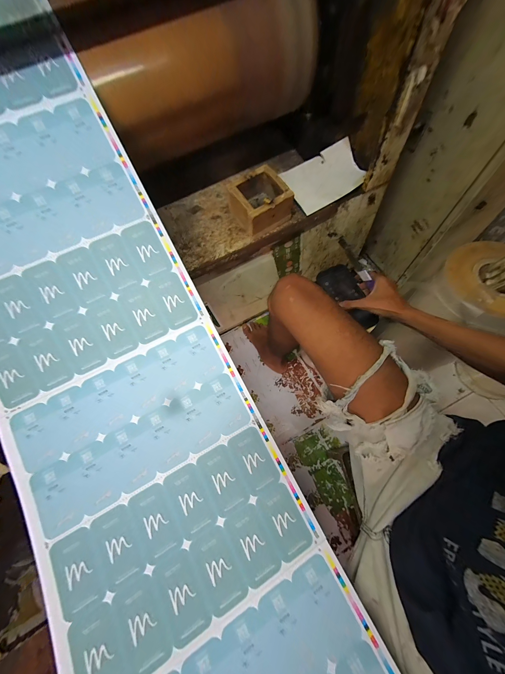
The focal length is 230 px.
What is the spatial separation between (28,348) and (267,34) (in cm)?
69.7

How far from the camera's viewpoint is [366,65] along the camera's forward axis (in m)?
0.51

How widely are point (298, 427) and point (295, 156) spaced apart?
0.82m

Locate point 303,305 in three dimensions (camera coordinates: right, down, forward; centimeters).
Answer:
(8.0, -4.8, 35.6)

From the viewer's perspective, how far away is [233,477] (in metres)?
0.36

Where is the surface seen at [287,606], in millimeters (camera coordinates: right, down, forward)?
(48, 367, 312)

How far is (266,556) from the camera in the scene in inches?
13.10

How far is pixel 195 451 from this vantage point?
36.6cm

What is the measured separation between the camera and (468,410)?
79.0cm

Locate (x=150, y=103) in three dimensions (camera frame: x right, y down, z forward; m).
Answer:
(-0.205, -0.471, 0.461)

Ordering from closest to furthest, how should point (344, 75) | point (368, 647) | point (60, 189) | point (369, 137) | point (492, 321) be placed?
point (368, 647)
point (60, 189)
point (492, 321)
point (344, 75)
point (369, 137)

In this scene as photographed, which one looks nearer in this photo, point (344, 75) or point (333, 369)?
point (333, 369)

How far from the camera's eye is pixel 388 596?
0.33m

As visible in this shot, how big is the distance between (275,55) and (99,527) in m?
0.88

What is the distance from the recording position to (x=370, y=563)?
0.35 metres

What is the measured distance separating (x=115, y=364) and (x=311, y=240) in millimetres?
621

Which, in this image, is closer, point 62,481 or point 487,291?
point 62,481

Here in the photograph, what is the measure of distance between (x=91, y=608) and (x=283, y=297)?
0.50 metres

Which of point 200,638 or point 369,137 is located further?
point 369,137

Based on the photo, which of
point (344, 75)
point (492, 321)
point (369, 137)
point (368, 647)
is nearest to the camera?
point (368, 647)

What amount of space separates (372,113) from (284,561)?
0.95 meters

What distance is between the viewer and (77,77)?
352 millimetres

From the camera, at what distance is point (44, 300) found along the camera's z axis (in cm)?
37.0
